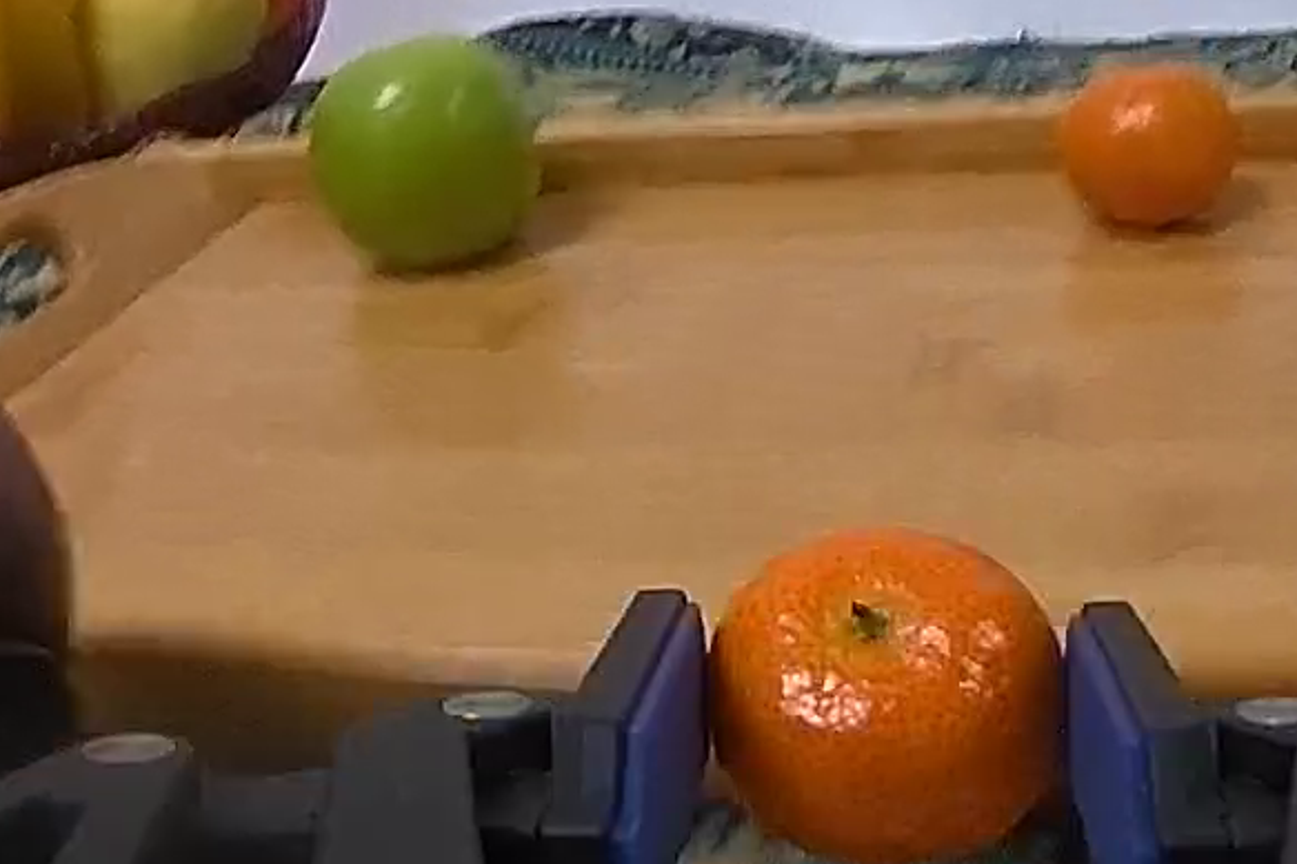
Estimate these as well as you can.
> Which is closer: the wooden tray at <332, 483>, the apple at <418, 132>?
The wooden tray sits closer.
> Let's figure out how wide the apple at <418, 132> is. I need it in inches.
Just about 2.2 in.
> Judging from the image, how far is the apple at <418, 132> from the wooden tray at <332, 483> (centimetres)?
~11.4 cm
